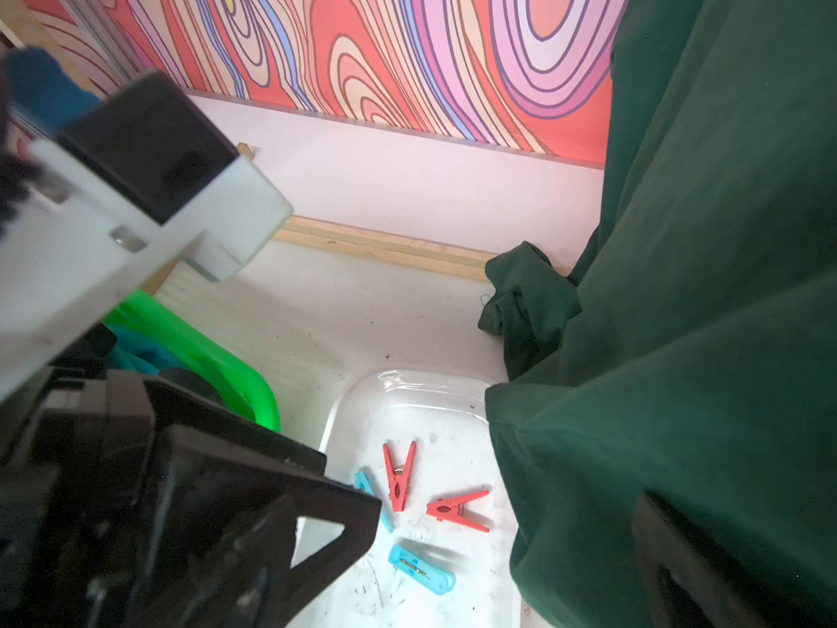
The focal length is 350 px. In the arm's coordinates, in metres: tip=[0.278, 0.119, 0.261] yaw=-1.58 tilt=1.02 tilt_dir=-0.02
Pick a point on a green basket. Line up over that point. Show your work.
Green basket: pixel (140, 315)
Where the gripper would land: (468, 539)
Gap right in the image ≈ -0.292 m
Gap up in the image ≈ 0.153 m
Image right, in the arm's axes = (cos(yaw), sin(yaw)) = (cos(-1.58), sin(-1.58)) = (-0.009, -1.000)
Image up, in the arm's axes = (-sin(yaw), cos(yaw)) = (1.000, -0.009)
Move = gap right × image right + gap up × image up = -0.292 × (-0.009, -1.000) + 0.153 × (1.000, -0.009) = (0.156, 0.291) m
New position = tip + move = (0.278, 0.119) + (0.156, 0.291) = (0.434, 0.410) m
Distance to move = √(0.156² + 0.291²) = 0.330 m
Lined up before the move (within 0.02 m)? 0.330 ≥ 0.02, so no
